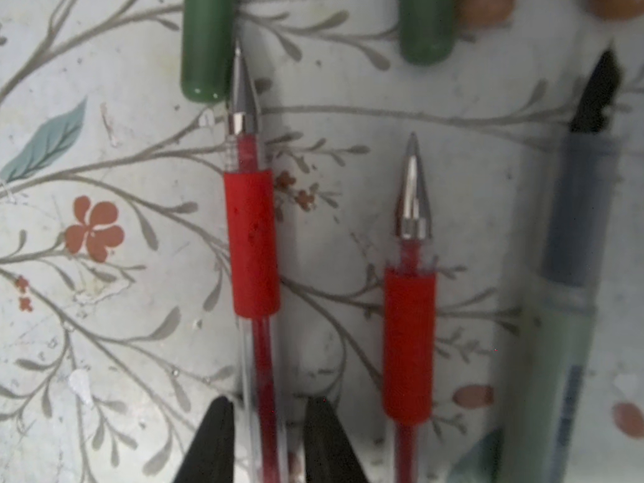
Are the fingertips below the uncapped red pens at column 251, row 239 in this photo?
yes
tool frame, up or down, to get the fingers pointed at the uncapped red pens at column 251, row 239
up
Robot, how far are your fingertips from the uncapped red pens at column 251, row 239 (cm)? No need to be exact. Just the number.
4
